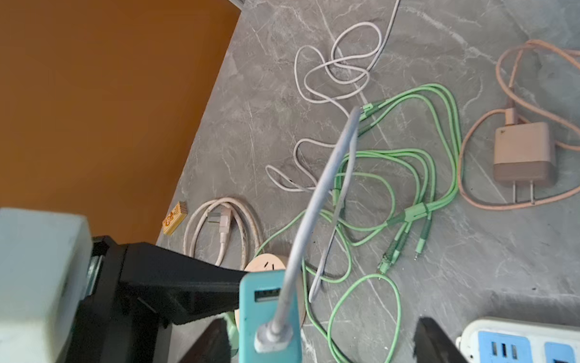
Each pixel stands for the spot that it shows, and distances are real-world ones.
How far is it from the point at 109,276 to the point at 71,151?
0.578m

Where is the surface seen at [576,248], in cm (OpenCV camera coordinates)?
(21.9, 4.7, 23.0)

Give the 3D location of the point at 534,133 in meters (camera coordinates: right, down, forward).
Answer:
(0.198, -0.036, 0.240)

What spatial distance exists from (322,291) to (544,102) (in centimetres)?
29.1

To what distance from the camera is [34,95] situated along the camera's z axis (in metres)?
0.596

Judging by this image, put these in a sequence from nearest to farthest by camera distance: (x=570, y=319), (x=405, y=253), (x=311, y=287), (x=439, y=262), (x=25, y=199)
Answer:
(x=570, y=319) → (x=439, y=262) → (x=405, y=253) → (x=311, y=287) → (x=25, y=199)

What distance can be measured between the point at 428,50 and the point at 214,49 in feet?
1.814

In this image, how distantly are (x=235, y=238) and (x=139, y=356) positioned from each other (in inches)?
13.53

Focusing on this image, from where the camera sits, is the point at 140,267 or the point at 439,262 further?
the point at 439,262

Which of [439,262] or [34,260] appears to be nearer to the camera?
[34,260]

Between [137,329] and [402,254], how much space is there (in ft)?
0.796

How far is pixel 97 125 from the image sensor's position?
65.5cm

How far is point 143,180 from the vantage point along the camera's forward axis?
0.720m

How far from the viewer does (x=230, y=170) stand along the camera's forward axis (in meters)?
0.588

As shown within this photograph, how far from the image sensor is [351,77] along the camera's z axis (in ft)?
1.446

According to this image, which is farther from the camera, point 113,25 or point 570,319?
point 113,25

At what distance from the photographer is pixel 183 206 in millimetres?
655

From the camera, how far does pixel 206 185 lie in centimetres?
63.3

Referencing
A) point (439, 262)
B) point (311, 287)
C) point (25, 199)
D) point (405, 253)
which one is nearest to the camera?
point (439, 262)

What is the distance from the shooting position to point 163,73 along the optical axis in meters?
0.708

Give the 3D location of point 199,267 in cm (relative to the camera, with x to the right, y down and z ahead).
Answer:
(-4.5, 4.0, 17.5)

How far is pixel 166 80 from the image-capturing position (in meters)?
0.713

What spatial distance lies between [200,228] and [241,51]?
35.2 cm
